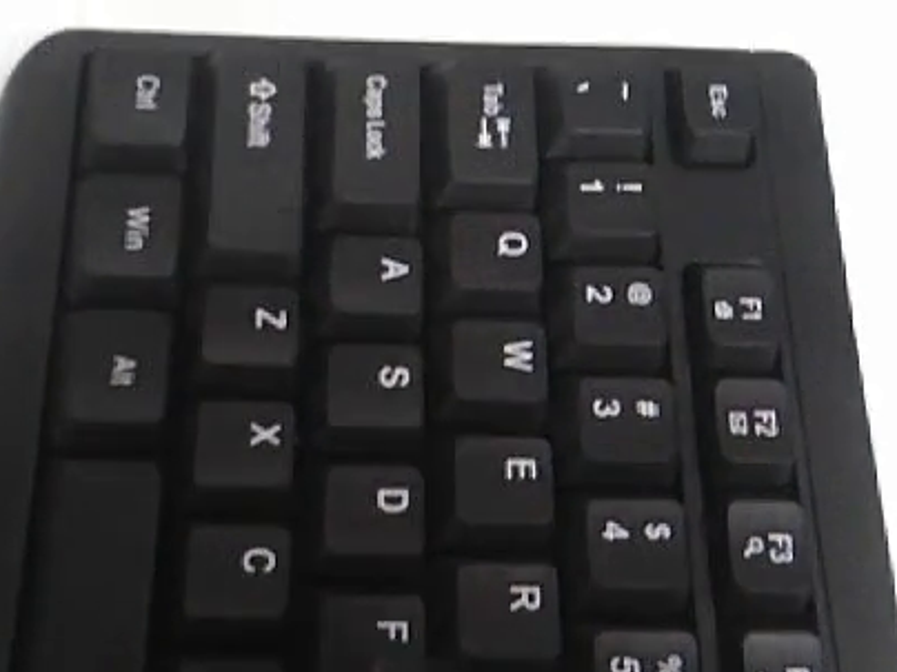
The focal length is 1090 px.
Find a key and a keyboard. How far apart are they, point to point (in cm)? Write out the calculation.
Key: at (258, 123), depth ~ 18.0 cm
Keyboard: at (356, 353), depth ~ 16.6 cm
Gap across the image ~ 4.3 cm
Depth gap = 18.0 - 16.6 = 1.4 cm
Distance = sqrt(gap across the image**2 + depth gap**2) = sqrt(4.3**2 + 1.4**2) = 4.5 cm
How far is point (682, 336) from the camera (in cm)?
17.4
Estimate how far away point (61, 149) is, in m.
0.180
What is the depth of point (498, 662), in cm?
15.1
